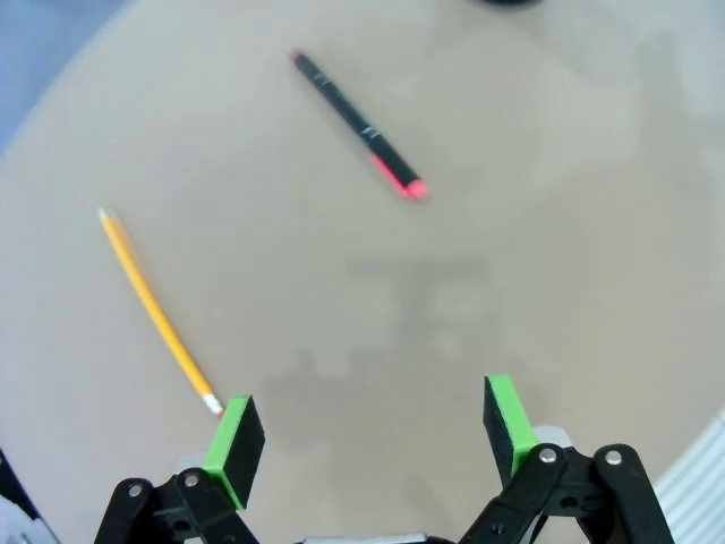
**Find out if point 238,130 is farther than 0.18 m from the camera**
Yep.

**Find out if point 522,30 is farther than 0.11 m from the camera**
Yep.

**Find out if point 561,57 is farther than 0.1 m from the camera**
Yep.

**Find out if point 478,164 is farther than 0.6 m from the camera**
Nope.

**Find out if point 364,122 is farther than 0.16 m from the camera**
Yep.

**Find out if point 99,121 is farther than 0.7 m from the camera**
Nope.

